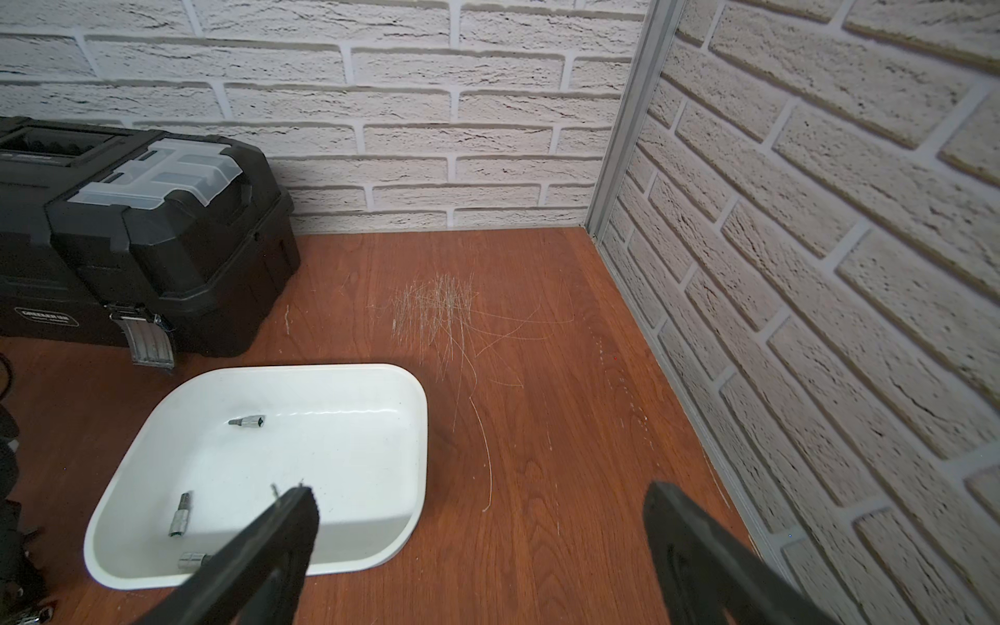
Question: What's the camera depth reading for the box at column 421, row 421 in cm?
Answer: 32

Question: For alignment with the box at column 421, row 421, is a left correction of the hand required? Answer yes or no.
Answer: Yes.

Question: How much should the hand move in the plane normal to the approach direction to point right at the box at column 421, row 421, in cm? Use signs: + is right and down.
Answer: -6, 14

